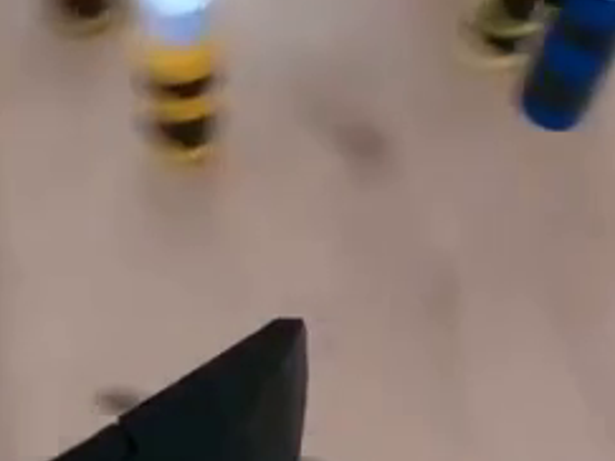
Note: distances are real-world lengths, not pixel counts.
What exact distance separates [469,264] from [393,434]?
0.09 m

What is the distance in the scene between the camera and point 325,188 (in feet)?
1.33

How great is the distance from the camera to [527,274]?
0.39 meters

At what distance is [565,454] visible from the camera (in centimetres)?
34.9

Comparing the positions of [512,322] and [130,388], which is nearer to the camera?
[130,388]

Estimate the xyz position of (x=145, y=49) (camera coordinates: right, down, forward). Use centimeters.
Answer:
(-6.5, -7.4, 34.6)

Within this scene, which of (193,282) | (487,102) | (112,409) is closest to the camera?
(112,409)

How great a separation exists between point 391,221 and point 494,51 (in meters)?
0.12

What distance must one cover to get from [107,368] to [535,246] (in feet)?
0.67

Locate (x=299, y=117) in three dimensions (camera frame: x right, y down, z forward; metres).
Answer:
(-0.003, -0.058, 0.425)

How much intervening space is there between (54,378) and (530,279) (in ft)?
0.71

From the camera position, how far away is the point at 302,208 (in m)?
0.40

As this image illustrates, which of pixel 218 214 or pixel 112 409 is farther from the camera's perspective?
pixel 218 214

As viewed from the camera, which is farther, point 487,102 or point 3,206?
point 487,102

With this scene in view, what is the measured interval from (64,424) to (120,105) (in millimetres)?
158

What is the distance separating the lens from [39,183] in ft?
1.29

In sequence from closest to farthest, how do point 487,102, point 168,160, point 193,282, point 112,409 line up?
1. point 112,409
2. point 193,282
3. point 168,160
4. point 487,102

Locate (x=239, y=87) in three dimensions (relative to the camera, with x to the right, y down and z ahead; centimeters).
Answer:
(-3.4, -7.4, 43.0)

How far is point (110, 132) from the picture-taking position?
1.347ft

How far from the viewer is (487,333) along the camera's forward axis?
0.38m

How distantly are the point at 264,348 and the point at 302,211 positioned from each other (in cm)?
30.4

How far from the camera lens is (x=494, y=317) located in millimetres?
378

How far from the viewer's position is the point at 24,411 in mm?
343
